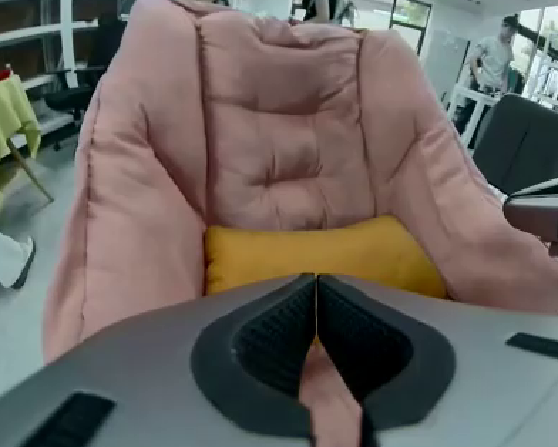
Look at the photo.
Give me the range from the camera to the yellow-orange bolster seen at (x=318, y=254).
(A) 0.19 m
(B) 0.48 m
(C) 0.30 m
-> (C)
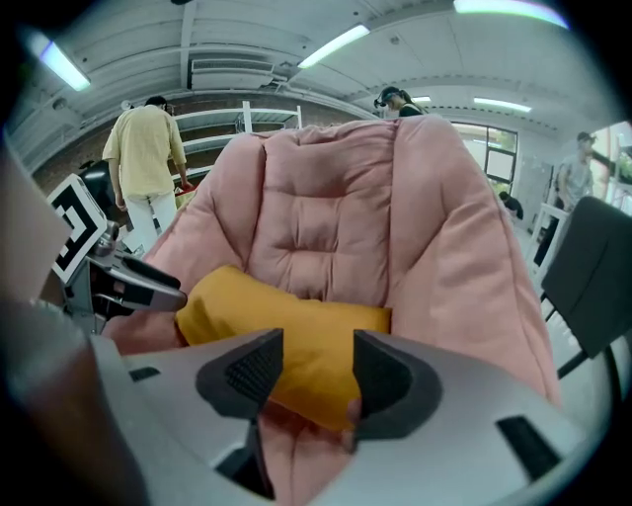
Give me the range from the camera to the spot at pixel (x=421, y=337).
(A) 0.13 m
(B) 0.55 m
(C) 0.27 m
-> (A)
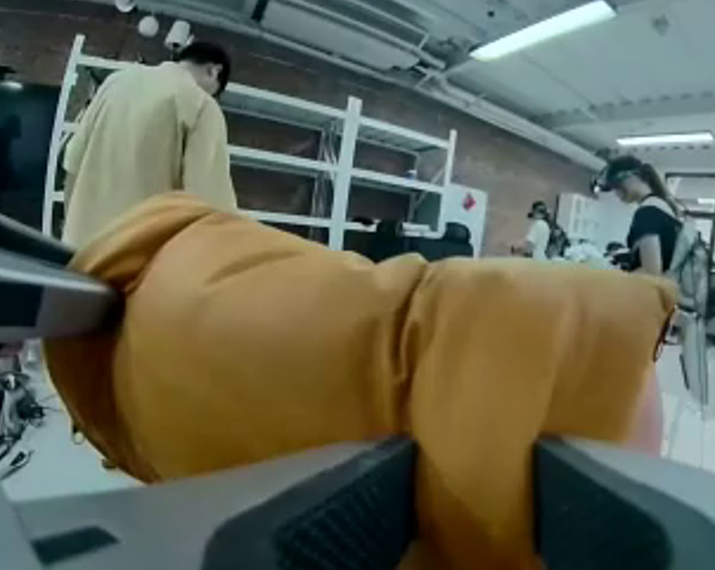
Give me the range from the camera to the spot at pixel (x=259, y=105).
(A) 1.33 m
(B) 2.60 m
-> (B)
